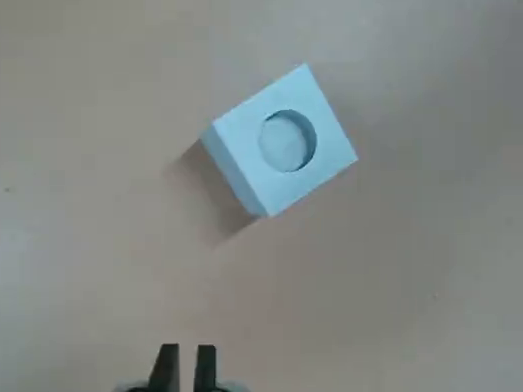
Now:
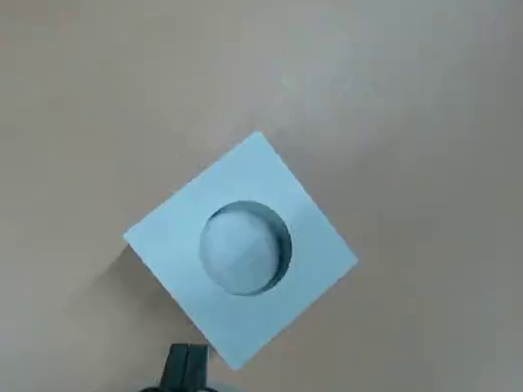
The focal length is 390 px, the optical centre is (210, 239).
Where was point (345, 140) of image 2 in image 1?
[363, 79]
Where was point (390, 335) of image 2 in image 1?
[375, 227]
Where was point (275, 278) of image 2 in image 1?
[304, 163]
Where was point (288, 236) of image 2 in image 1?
[315, 138]
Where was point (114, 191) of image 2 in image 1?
[193, 101]
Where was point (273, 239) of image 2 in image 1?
[305, 140]
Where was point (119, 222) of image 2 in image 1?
[194, 123]
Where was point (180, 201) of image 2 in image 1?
[250, 105]
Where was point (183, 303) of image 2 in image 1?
[245, 171]
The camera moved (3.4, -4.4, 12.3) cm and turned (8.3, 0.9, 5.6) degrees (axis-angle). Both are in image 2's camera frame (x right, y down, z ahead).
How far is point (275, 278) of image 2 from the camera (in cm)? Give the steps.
Match in image 1: (304, 163)
Lens distortion: small
Corrected for the turn = (304, 163) rotated by (-8.3, -0.9, -5.6) degrees = (291, 212)
Disparity in y = 212 - 278 = -66 px
Pixels from centre = 212 - 239 = -27 px
Depth = (focal length * move down - pixels from centre * move ahead) / disparity = (390 * (-4.4) - (-27) * 12.3) / (-66) = (-1716 - (-332.1)) / (-66) = -1383.9 / (-66) = 21.0 cm
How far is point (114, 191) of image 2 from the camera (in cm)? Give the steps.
Match in image 1: (193, 101)
Lens distortion: small
Corrected for the turn = (193, 101) rotated by (-8.3, -0.9, -5.6) degrees = (177, 164)
Disparity in x = 177 - 114 = 63 px
Pixels from centre = 177 - 210 = -33 px
Depth = (focal length * move right - pixels from centre * move ahead) / disparity = (390 * 3.4 - (-33) * 12.3) / 63 = (1326 - (-405.9)) / 63 = 1731.9 / 63 = 27.5 cm
